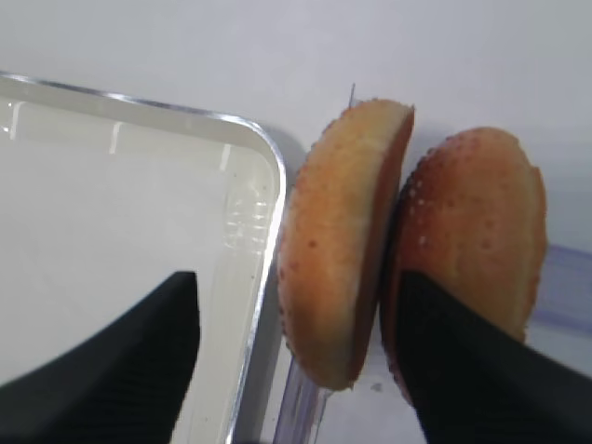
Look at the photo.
> Can you tell how far point column 11, row 19 is from the camera? A rough figure will do.
About 10 in.
> From the camera, how far is point column 97, row 55? A rough figure will do.
About 10 in.
> Which is closest to the camera between point column 364, row 319 and point column 171, row 377?
Point column 171, row 377.
> Can you see whether point column 114, row 88 or point column 352, row 174 is farther from the camera?
Point column 114, row 88.
> Find the distance between point column 171, row 377 and point column 97, row 55. A rough figure will do.
About 8 in.
